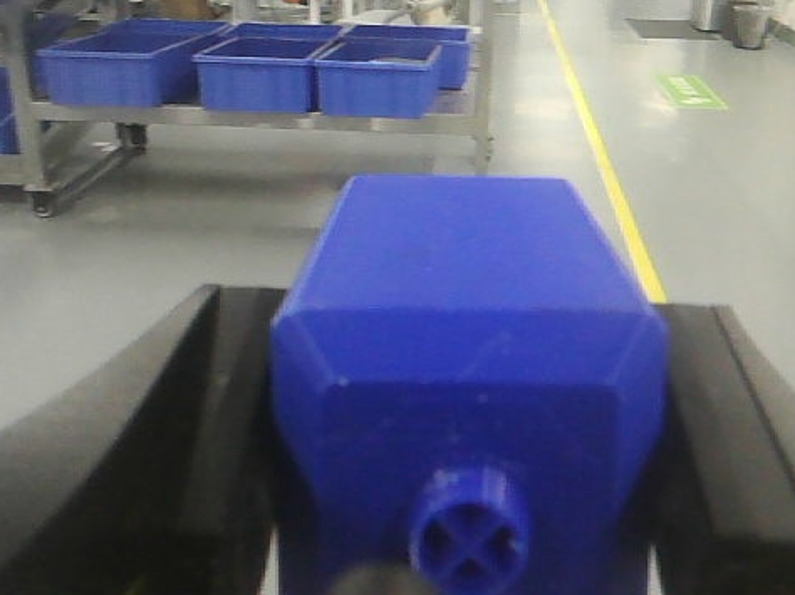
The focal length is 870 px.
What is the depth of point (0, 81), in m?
2.99
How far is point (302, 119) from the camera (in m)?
2.51
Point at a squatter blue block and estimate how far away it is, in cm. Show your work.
Position in the image: (470, 344)
Opposite edges: (274, 388), (663, 399)
Size in the image = √((663 - 274)² + (399 - 388)²) = 389 px
Real size ≈ 4.0 cm
Distance from the camera = focal length · real size / size in the image = 870 · 4.0 / 389 = 8.9 cm
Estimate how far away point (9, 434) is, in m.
0.09
